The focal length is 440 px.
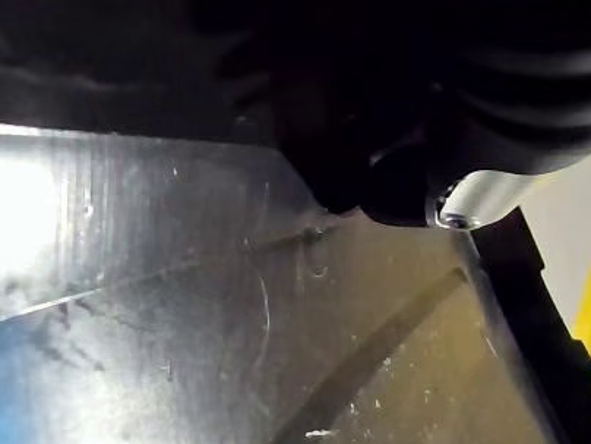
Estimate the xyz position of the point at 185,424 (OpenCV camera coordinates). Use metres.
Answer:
(-0.017, 0.031, 0.067)

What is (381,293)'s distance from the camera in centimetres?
11.2

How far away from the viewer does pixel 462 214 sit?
0.301 feet

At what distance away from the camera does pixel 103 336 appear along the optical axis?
0.062 meters

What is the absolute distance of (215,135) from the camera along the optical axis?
0.076 m

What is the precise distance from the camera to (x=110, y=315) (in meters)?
0.063

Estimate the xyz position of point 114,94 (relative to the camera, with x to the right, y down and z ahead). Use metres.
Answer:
(-0.026, -0.018, 0.063)

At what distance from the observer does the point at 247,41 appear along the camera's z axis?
7.2 centimetres

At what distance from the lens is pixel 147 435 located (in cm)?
6.2

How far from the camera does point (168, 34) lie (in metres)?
0.066

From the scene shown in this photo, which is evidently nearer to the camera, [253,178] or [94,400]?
[94,400]

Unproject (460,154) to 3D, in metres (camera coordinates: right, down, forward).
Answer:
(0.029, -0.012, 0.078)

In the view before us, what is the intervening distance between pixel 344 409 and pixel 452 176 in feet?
0.168

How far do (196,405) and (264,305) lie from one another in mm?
22

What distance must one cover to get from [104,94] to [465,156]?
0.193ft

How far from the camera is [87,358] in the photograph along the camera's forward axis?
0.059 meters

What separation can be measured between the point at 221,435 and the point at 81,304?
31mm

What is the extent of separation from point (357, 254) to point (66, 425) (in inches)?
2.81

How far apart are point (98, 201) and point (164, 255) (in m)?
0.014

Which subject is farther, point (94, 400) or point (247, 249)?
point (247, 249)
